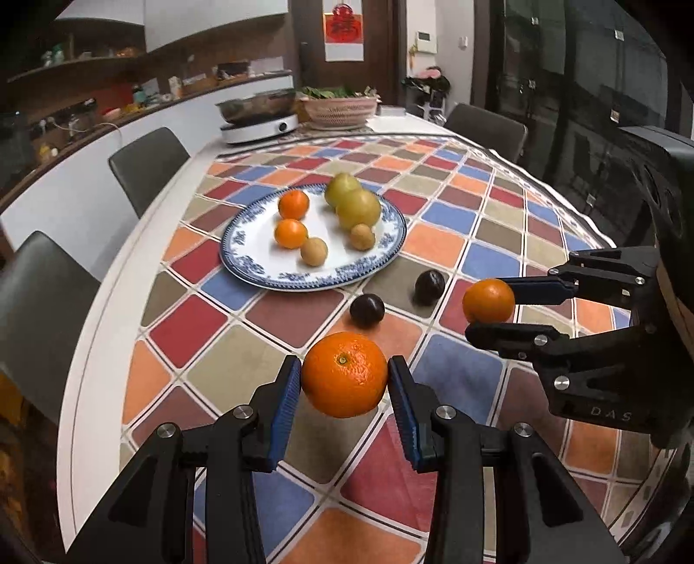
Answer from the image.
If someone assumed the woven basket at column 333, row 112 was exactly as large as the large orange at column 345, row 368, would they overestimate or underestimate the size of the woven basket at column 333, row 112?

Underestimate.

Which one is the better candidate to cover up the other by being placed over it, the woven basket at column 333, row 112 or the large orange at column 345, row 368?

The woven basket.

